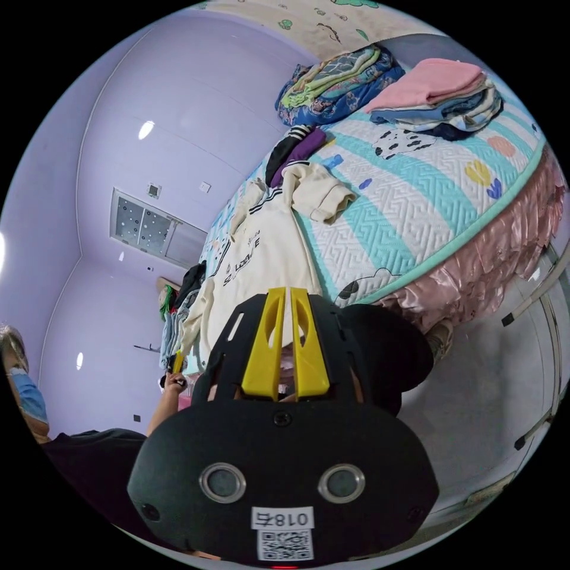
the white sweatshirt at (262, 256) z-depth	48 cm.
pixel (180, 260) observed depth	217 cm.
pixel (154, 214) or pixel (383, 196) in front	Pixel (383, 196).
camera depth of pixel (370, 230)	25 cm.
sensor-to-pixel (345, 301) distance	28 cm.
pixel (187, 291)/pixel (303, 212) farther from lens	Pixel (187, 291).
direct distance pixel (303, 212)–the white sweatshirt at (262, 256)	17 cm.
